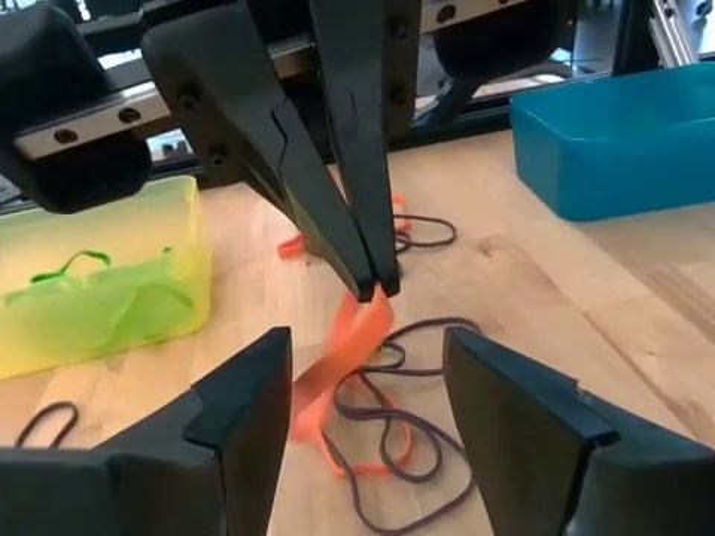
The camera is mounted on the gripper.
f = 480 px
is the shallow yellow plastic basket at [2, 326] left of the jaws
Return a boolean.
true
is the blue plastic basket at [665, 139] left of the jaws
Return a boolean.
false
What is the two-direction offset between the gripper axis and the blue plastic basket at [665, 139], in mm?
Aligning the claw with the blue plastic basket at [665, 139] in the gripper's own frame takes 213 millimetres to the right and 31 millimetres up.
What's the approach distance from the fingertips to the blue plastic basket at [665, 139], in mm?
232 millimetres along the approach axis.
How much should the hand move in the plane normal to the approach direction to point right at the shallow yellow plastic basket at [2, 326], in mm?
The gripper should go 205 millimetres to the left and 73 millimetres down.
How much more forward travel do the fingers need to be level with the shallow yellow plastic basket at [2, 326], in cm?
About 16 centimetres along the axis.
